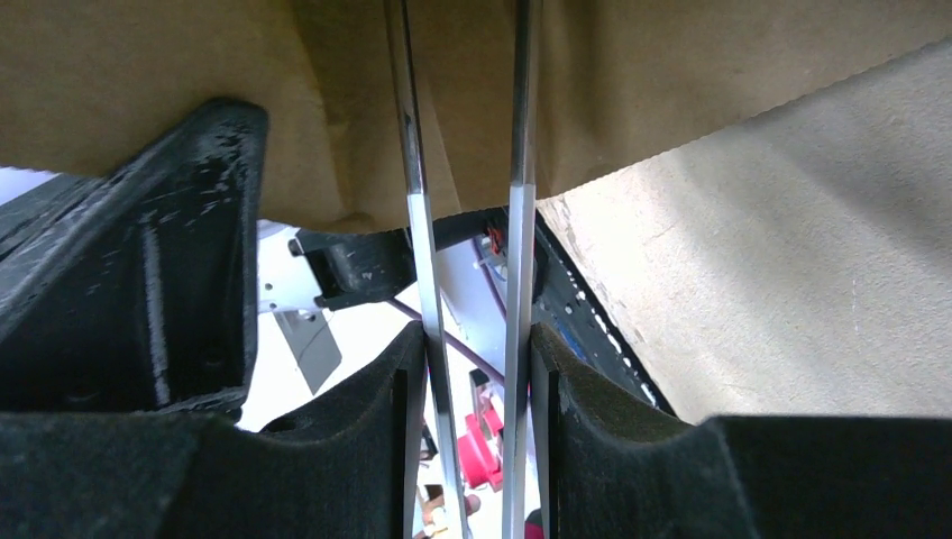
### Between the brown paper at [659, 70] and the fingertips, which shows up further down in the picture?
the fingertips

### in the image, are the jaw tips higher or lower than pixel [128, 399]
higher

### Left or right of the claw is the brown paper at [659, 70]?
right

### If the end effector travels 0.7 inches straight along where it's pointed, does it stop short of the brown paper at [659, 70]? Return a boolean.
true

